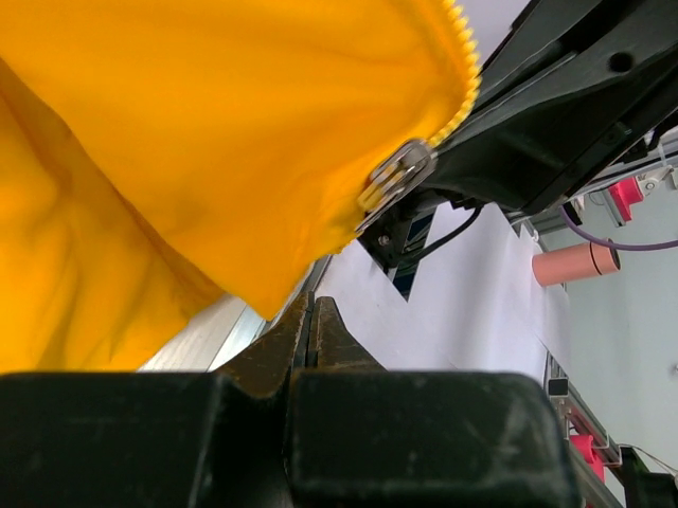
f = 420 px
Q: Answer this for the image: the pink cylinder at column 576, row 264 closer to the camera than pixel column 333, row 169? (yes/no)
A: no
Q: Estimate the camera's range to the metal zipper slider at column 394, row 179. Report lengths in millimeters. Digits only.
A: 127
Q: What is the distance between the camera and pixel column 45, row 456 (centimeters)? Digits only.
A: 3.1
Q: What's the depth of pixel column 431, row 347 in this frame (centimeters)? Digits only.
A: 49.1
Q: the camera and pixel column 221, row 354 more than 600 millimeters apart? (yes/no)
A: no
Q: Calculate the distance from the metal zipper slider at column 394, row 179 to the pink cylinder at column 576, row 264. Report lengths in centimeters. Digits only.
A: 76.2
